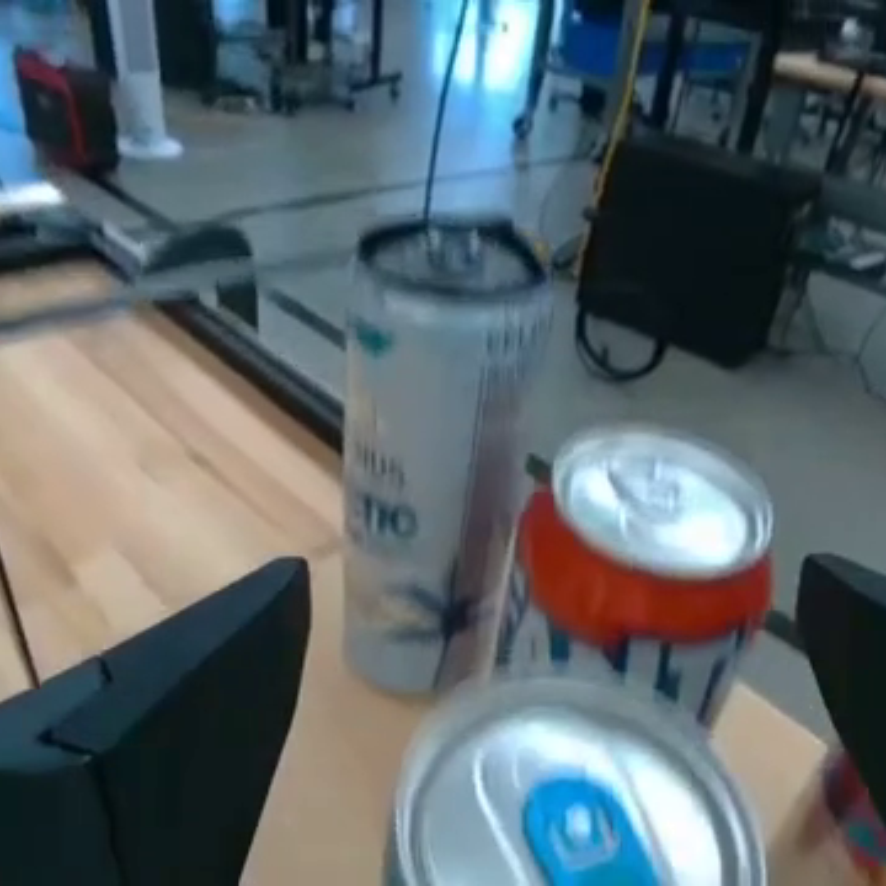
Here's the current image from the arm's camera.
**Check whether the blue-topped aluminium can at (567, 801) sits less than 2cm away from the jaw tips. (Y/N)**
N.

